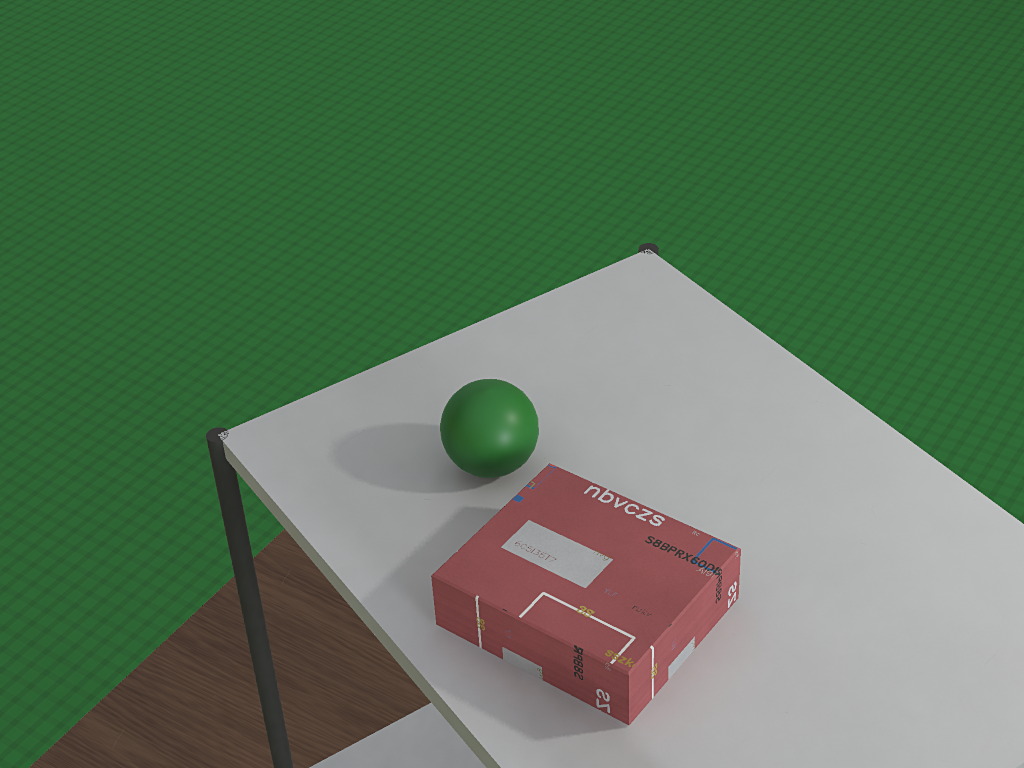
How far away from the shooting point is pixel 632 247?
299.2 centimetres

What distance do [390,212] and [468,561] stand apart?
2.527m

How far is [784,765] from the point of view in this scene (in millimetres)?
579

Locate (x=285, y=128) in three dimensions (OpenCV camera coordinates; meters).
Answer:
(-0.443, -0.500, 3.368)

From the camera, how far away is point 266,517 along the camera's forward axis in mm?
2494

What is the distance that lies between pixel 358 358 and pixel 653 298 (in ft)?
6.606

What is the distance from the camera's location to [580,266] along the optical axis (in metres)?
2.954

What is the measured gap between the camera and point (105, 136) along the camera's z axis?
337.6 centimetres

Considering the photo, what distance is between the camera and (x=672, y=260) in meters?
2.955

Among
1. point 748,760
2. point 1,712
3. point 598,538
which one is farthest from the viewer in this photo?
point 1,712

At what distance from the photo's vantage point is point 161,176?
324.9 centimetres

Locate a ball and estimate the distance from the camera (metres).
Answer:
[489, 428], 0.673 metres

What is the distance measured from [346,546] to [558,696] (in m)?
0.114

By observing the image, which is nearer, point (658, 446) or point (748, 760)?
point (748, 760)

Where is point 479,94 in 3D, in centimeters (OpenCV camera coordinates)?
(-6.5, -57.8, 343.9)

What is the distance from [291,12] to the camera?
3.762 m

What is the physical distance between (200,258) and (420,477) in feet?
7.855

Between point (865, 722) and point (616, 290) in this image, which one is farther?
point (616, 290)
